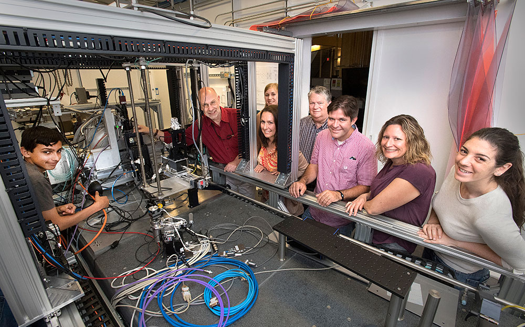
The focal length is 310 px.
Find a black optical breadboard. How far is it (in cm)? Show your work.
Location: (349, 255)
Endpoints: (281, 221), (410, 285)
Apparent size = sqrt((410 - 281)**2 + (285 - 221)**2) = 144 px
Actual size ~ 68.5 cm
Distance = focal length * actual size / apparent size = 310 * 68.5 / 144 = 147.5 cm
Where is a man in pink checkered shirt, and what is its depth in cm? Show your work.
Location: (338, 162)
Endpoints: (326, 223), (352, 96)
Apparent size = sqrt((352 - 326)**2 + (223 - 96)**2) = 130 px
Actual size ~ 93.4 cm
Distance = focal length * actual size / apparent size = 310 * 93.4 / 130 = 222.7 cm
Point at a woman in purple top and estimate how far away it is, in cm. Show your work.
Location: (399, 180)
Endpoints: (390, 248), (408, 115)
Apparent size = sqrt((408 - 390)**2 + (248 - 115)**2) = 134 px
Actual size ~ 81.2 cm
Distance = focal length * actual size / apparent size = 310 * 81.2 / 134 = 187.9 cm
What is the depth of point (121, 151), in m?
2.743
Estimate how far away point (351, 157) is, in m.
2.182
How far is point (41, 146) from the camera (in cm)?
187.8
